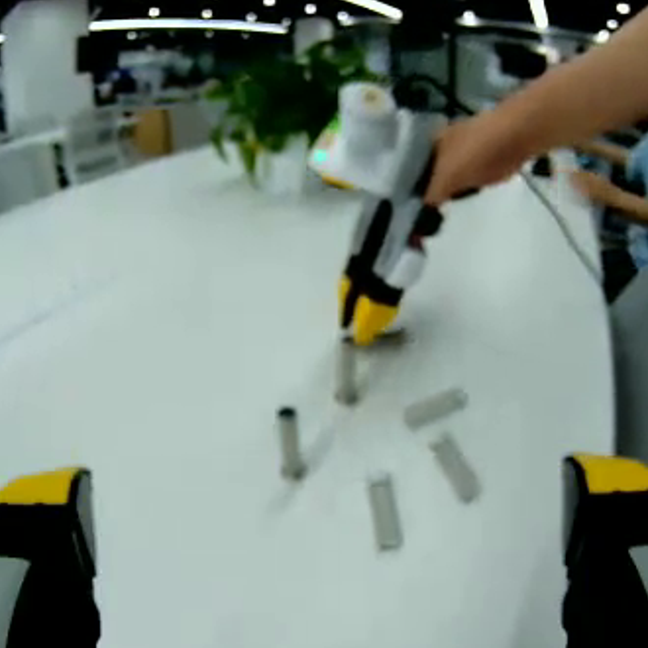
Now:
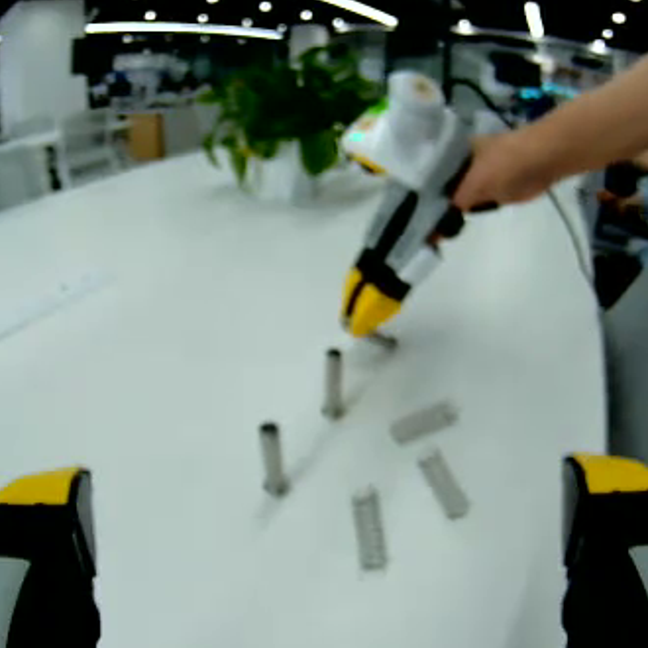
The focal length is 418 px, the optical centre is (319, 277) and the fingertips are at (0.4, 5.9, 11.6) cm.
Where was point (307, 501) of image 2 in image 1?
[322, 485]
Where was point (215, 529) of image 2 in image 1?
[230, 515]
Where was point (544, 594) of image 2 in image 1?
[548, 586]
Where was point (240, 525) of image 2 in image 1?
[255, 510]
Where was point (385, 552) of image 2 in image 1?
[399, 534]
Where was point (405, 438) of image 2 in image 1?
[417, 423]
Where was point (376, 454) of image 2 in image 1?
[389, 438]
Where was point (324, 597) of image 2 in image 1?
[337, 582]
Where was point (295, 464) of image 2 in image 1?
[311, 448]
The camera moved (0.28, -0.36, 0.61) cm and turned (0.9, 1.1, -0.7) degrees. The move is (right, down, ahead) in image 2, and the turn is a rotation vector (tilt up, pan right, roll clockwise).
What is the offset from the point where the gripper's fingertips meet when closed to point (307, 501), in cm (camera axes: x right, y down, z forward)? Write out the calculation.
Match in image 1: (322, 485)
Lens distortion: too large to triangulate
Estimated depth: about 23.2 cm
Right of the camera: about -0.8 cm
Down from the camera: about 13.9 cm
Offset = (right, down, depth) - fingertips = (-0.8, 13.9, 23.2) - (0.4, 5.9, 11.6) = (-1.2, 8.0, 11.6) cm
Between the fingers? no
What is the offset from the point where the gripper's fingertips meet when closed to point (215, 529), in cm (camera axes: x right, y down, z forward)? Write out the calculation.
Match in image 1: (230, 515)
Lens distortion: too large to triangulate
Estimated depth: about 20.9 cm
Right of the camera: about -6.2 cm
Down from the camera: about 14.9 cm
Offset = (right, down, depth) - fingertips = (-6.2, 14.9, 20.9) - (0.4, 5.9, 11.6) = (-6.6, 9.0, 9.3) cm
Between the fingers? no
